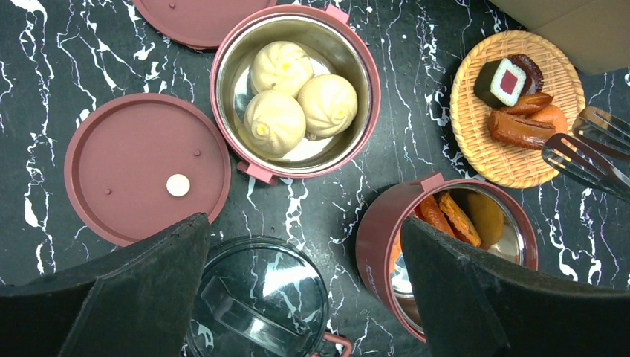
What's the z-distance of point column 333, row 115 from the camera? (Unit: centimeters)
Somewhere near 28.8 cm.
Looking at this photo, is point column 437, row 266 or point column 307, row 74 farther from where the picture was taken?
Point column 307, row 74 is farther.
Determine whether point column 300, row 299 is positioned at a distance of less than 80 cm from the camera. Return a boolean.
True
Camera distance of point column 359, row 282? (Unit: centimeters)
35.0 cm from the camera.
